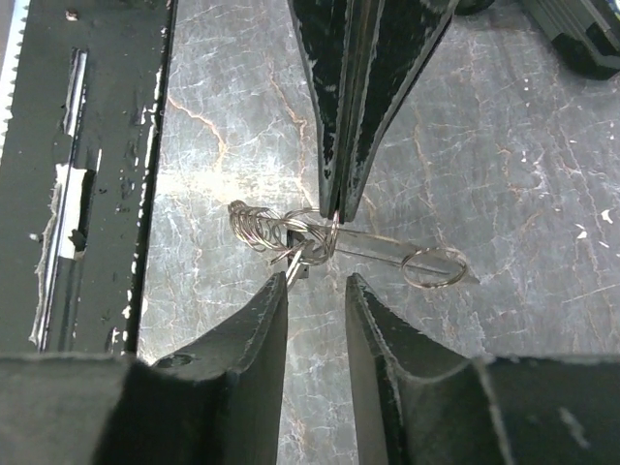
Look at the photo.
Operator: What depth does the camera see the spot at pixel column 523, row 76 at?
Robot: approximately 33.4 centimetres
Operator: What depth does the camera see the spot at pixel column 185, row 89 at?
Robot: approximately 33.8 centimetres
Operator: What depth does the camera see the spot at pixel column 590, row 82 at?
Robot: approximately 33.2 centimetres
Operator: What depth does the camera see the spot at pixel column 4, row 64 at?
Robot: approximately 34.1 centimetres
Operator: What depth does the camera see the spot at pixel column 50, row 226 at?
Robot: approximately 31.6 centimetres
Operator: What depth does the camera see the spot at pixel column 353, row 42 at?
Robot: approximately 9.5 centimetres
